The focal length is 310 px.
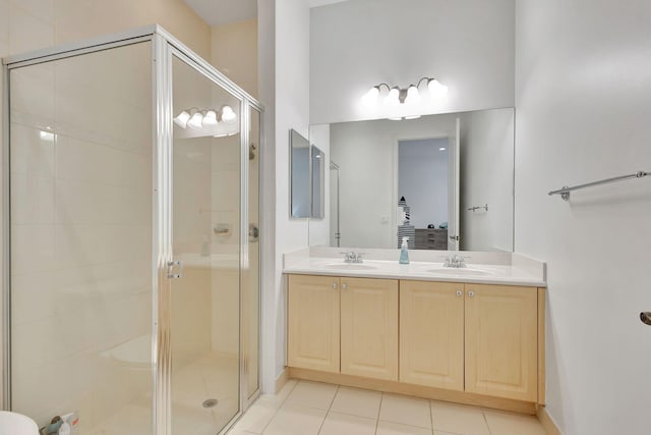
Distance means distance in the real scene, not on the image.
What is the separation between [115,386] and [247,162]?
4.21ft

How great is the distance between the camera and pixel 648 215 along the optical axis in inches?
36.1

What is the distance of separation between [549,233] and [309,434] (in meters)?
1.65

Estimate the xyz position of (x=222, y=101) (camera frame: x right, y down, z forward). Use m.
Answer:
(-0.55, -0.62, 1.65)

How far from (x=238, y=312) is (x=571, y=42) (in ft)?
6.97

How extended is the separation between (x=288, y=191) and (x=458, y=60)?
1.61 m

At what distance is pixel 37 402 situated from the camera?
1377 millimetres

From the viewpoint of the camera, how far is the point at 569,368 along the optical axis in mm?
1396

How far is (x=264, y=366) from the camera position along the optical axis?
78.9 inches

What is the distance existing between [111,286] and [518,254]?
2381mm

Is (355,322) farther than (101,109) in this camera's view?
Yes

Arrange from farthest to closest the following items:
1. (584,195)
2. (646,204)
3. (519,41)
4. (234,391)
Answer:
(519,41)
(234,391)
(584,195)
(646,204)

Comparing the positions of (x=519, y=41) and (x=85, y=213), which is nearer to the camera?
(x=85, y=213)

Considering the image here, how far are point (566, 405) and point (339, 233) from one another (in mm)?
1697

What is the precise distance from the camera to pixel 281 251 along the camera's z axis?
2.09 meters

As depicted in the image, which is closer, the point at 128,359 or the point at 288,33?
the point at 128,359

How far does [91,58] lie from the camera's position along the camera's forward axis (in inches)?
53.5

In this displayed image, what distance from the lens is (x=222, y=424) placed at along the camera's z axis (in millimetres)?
1637

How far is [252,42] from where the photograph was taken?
2.60 m

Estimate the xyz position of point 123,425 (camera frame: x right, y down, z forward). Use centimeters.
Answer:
(-89, 92, 136)

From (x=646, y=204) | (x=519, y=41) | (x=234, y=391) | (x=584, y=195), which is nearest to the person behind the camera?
(x=646, y=204)

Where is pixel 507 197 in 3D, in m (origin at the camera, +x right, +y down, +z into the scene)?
(1.30, -0.15, 2.20)

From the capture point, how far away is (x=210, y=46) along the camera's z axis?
8.89ft
